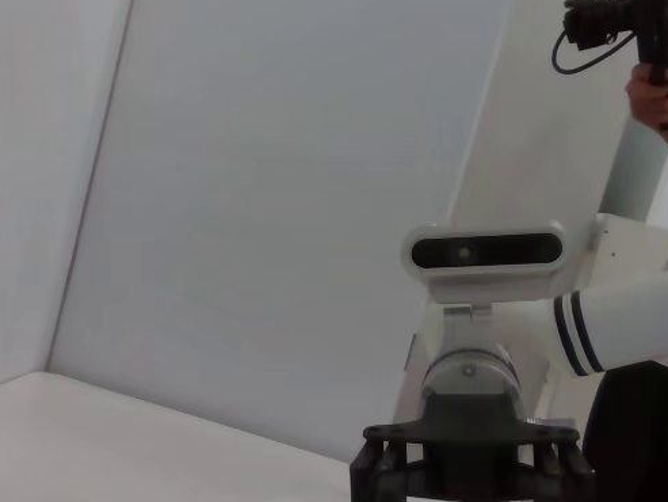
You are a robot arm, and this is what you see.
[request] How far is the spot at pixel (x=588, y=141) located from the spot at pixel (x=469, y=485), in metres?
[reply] around 1.457 m
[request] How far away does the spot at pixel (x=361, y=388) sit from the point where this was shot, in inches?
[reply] around 35.7 in
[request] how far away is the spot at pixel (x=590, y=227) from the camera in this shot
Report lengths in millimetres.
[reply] around 1854 mm
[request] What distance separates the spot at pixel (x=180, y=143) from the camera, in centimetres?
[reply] around 90.4 cm
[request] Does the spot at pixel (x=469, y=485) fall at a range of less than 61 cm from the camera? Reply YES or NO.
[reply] YES
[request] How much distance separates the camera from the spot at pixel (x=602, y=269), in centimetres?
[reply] around 184.7 cm
